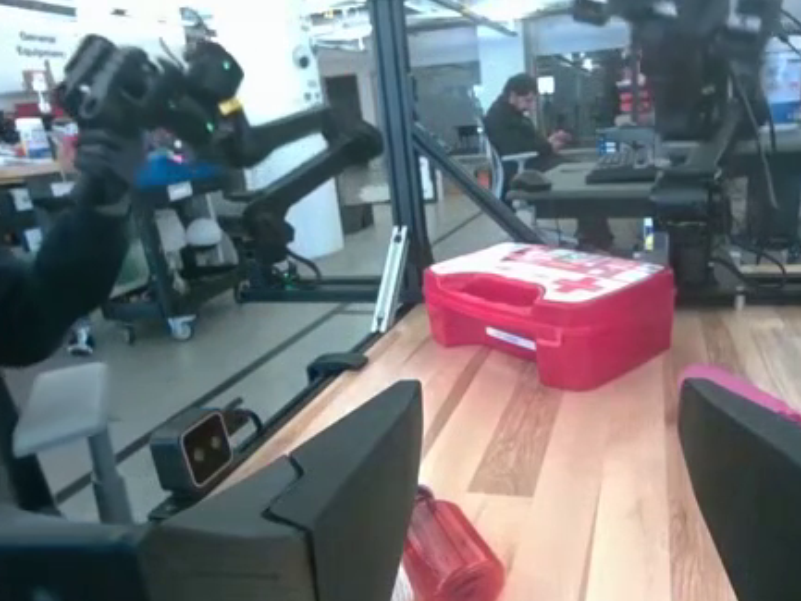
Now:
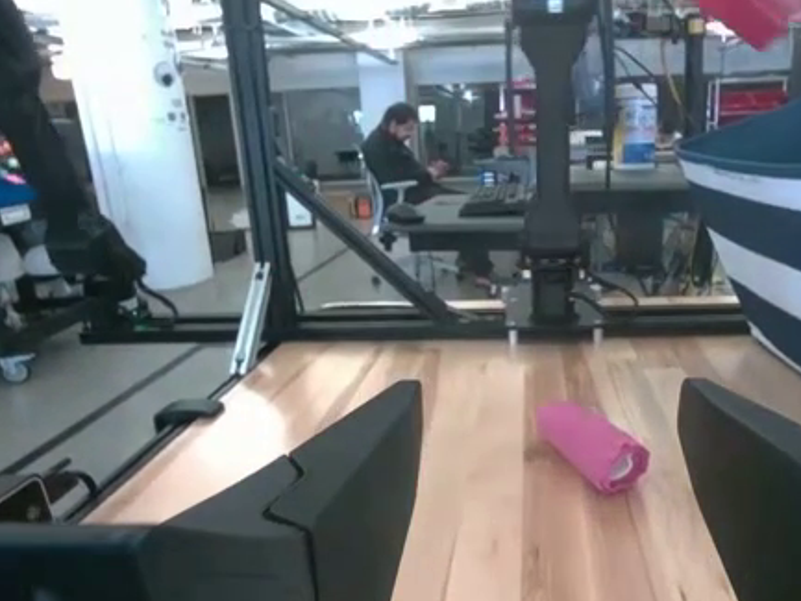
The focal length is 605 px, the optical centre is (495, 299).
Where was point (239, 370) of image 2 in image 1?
[379, 328]
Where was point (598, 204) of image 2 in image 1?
[735, 168]
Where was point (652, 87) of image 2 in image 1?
[799, 39]
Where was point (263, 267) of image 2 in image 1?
[401, 230]
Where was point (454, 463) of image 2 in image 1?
[592, 423]
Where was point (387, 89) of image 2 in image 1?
[507, 62]
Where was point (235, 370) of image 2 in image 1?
[376, 328]
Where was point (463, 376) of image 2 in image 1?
hidden
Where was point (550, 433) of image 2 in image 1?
hidden
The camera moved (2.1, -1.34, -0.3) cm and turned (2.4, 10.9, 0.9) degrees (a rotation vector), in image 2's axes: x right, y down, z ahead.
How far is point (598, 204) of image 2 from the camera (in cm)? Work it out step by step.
In image 1: (735, 168)
Lens distortion: small
Corrected for the turn = (735, 168) rotated by (-2.4, -10.9, -0.9) degrees = (607, 198)
Disparity in x = 607 - 598 = 9 px, too small to triangulate
Estimated depth ~ 132.9 cm
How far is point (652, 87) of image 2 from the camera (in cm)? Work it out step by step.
In image 1: (799, 39)
Lens distortion: small
Corrected for the turn = (799, 39) rotated by (-2.4, -10.9, -0.9) degrees = (659, 82)
Disparity in x = 659 - 652 = 7 px, too small to triangulate
Estimated depth ~ 155.9 cm
